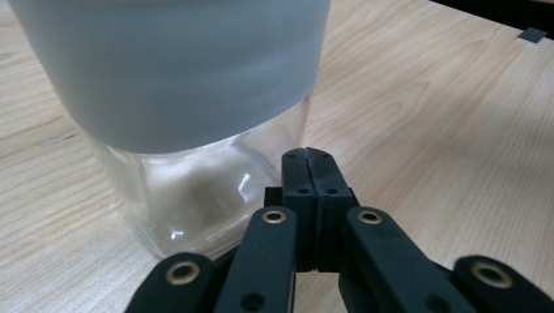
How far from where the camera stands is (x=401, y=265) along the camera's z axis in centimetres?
5.7

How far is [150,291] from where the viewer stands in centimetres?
5.2

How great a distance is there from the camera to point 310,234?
83mm

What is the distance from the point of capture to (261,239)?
6.5 centimetres

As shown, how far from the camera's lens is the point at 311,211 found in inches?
3.25

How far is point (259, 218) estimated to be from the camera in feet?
0.241

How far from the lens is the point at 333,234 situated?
8.3 centimetres

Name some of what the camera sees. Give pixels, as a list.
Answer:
- jar (196,111)

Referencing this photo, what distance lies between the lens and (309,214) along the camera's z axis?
0.271 feet
